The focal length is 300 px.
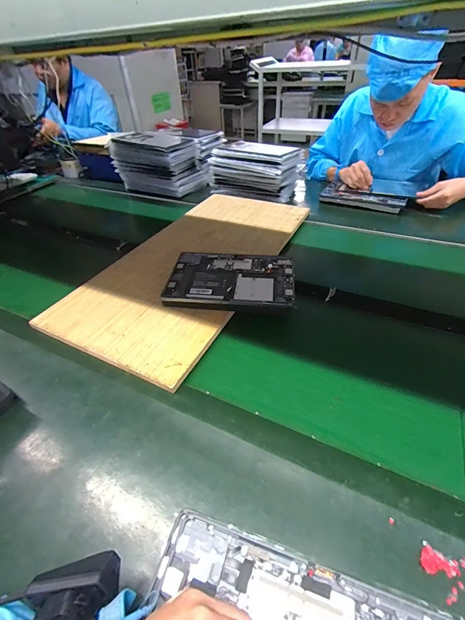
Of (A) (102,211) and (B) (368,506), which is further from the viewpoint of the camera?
(A) (102,211)

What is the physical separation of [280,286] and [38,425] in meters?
0.465

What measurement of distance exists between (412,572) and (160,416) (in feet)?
1.104

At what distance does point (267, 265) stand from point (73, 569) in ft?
1.766

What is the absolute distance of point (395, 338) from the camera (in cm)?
58.6

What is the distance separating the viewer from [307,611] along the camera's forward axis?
0.254 metres

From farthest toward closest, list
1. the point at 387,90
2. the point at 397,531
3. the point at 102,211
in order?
1. the point at 102,211
2. the point at 387,90
3. the point at 397,531

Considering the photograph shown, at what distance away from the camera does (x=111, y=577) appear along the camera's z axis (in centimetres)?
26.3

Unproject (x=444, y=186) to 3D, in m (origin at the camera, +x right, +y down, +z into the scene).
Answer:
(0.615, -0.359, 0.862)

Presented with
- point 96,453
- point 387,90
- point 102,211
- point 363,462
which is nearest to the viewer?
point 363,462

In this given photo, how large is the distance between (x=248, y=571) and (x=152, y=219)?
39.11 inches

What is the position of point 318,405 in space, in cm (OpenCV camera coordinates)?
(12.8, 14.3, 44.3)

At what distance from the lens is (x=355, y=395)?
1.494 ft

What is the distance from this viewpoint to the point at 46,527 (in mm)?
350

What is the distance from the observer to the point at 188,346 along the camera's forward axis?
1.680 feet

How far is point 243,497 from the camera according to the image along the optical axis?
353mm

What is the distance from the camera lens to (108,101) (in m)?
1.583

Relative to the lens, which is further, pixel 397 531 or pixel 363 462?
pixel 363 462

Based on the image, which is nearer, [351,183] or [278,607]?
[278,607]

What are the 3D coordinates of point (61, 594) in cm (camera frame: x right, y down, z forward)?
(-13.9, 23.1, 24.1)

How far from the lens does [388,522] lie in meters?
0.327

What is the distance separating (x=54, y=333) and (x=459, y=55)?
8.587ft

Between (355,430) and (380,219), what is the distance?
2.413 feet
